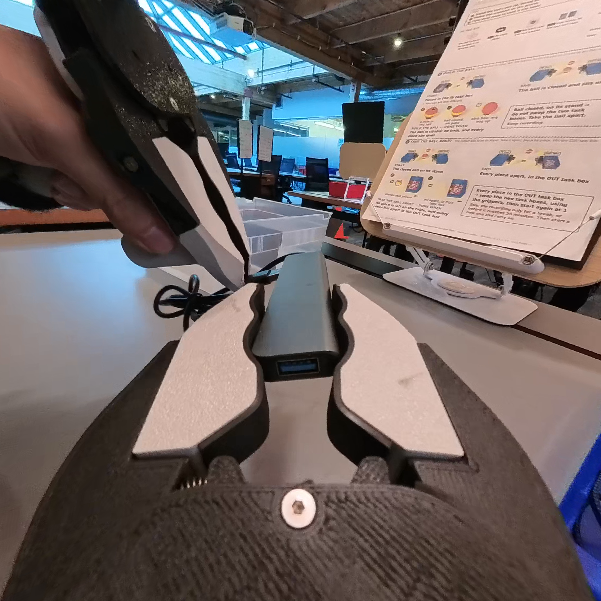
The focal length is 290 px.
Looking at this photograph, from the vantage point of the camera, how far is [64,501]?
53 mm

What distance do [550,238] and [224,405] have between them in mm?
429

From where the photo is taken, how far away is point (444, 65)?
49.6cm

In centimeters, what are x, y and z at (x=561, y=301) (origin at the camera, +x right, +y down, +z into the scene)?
(153.2, 0.3, 171.8)

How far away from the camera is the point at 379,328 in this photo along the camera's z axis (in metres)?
0.099

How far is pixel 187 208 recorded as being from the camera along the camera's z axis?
13.9 cm

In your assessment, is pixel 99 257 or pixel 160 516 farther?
pixel 99 257

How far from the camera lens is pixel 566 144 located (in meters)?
0.363

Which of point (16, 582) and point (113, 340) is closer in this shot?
point (16, 582)

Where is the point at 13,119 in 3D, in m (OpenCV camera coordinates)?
(-0.116, -0.073, 0.117)

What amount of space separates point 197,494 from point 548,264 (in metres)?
0.439

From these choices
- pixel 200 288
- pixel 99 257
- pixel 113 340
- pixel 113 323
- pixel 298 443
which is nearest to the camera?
pixel 298 443

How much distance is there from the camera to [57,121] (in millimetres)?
120

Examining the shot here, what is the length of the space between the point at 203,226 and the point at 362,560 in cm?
14.3

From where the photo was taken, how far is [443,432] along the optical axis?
66mm

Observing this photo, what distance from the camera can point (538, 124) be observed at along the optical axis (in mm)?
386

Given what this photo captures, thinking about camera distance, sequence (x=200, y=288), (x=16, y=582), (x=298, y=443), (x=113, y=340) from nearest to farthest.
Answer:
(x=16, y=582) → (x=298, y=443) → (x=113, y=340) → (x=200, y=288)

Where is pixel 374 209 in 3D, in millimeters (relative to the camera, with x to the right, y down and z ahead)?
(121, -150, 482)

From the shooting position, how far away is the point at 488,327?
40.8 cm

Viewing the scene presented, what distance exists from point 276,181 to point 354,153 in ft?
7.306

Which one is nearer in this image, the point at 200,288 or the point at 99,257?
the point at 200,288

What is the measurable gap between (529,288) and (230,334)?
90.52 inches
